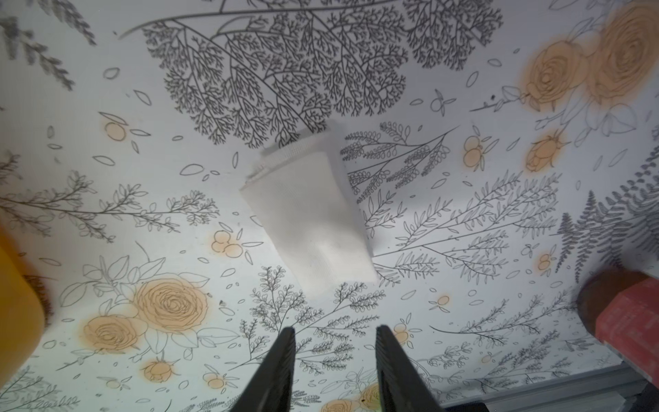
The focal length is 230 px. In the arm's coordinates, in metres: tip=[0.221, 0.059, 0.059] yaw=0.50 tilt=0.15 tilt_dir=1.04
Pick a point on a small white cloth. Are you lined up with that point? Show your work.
Small white cloth: at (296, 192)
Going straight down, the gripper lands at: (323, 264)
Gap right in the image ≈ -0.014 m
Gap up in the image ≈ 0.043 m
Image right, in the arm's axes = (cos(yaw), sin(yaw)) = (cos(0.50), sin(0.50)) = (0.878, 0.479)
Image up, in the arm's axes = (-sin(yaw), cos(yaw)) = (-0.479, 0.878)
Move = gap right × image right + gap up × image up = -0.014 × (0.878, 0.479) + 0.043 × (-0.479, 0.878) = (-0.033, 0.031) m
New position = tip + move = (0.221, 0.059) + (-0.033, 0.031) = (0.188, 0.090) m
Distance to move = √((-0.033)² + 0.031²) = 0.045 m
Lined up (within 0.02 m)? 0.045 ≥ 0.02, so no
